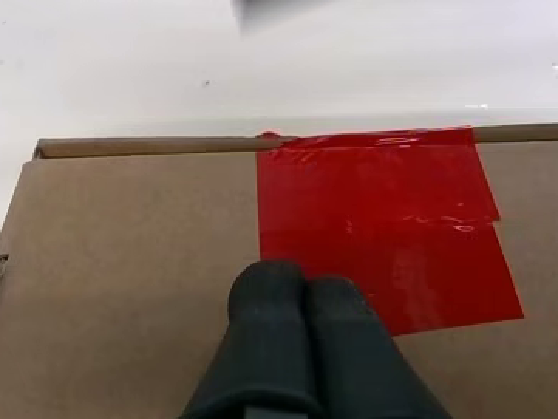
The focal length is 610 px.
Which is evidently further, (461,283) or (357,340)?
(461,283)

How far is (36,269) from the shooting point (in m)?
0.113

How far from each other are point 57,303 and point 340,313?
5.3 cm

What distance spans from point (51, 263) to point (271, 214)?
4.4 centimetres

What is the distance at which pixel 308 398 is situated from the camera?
6.3 centimetres

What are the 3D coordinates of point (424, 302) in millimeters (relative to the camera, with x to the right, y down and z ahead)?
(25, 16, 107)

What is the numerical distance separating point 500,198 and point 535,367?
38 millimetres

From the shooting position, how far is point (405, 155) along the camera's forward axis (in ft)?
0.433

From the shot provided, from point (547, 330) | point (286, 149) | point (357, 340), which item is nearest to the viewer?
point (357, 340)

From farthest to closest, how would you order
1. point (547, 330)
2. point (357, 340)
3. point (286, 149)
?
1. point (286, 149)
2. point (547, 330)
3. point (357, 340)

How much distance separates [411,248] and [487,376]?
0.095 ft

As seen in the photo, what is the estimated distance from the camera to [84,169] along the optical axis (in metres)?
0.132

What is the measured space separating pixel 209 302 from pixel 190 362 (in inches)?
0.50

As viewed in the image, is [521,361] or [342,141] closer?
[521,361]

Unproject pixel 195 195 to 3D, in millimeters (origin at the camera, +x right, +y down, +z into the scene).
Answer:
(-17, -3, 125)

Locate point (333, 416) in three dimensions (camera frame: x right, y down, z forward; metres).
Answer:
(0.006, 0.022, 0.063)

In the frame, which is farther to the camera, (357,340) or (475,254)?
(475,254)

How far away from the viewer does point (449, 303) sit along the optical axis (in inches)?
4.19

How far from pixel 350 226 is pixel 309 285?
0.025 m

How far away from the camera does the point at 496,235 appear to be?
4.61 inches

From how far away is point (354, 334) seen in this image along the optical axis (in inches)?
3.12

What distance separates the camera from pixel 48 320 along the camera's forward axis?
0.105 metres

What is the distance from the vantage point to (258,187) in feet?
0.416
